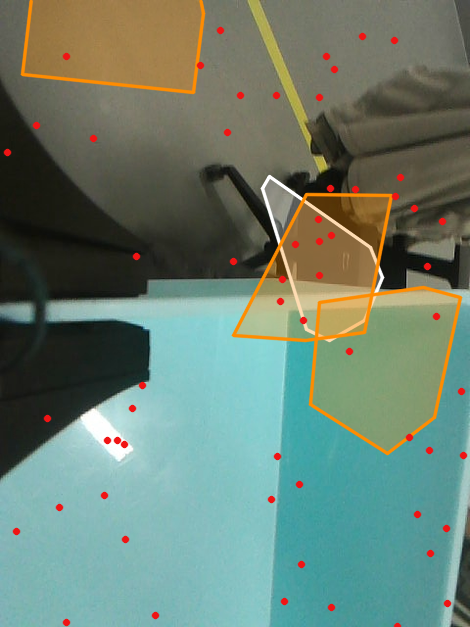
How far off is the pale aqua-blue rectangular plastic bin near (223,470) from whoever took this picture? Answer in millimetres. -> 236 millimeters
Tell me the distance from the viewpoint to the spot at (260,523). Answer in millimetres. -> 252 millimeters
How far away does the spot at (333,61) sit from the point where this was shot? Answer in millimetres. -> 2230 millimeters
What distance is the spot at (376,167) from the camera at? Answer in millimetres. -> 1139 millimeters
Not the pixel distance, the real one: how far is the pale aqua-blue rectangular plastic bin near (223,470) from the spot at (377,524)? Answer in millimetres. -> 78 millimeters
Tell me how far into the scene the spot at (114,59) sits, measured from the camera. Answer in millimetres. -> 1025 millimeters
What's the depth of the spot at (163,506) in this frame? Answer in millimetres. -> 228 millimeters
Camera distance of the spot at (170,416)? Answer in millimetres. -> 227 millimeters
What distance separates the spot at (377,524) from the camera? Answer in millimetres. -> 235 millimeters
